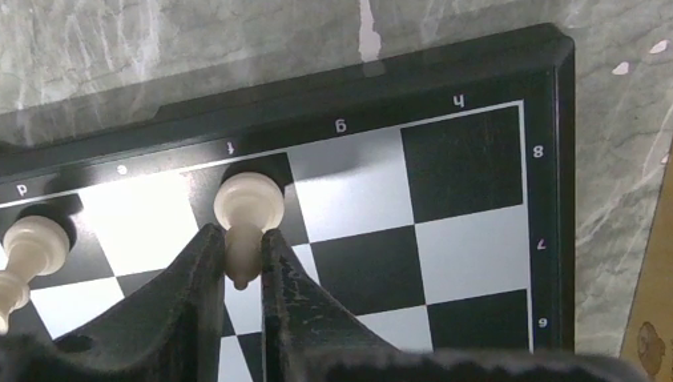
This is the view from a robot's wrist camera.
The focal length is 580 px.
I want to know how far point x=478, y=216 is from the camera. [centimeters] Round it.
17
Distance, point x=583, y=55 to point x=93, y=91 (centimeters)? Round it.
14
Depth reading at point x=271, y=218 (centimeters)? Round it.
16
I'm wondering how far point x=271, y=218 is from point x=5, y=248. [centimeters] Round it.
8
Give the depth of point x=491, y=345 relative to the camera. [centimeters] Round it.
20
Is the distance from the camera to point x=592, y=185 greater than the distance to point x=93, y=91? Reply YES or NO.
YES
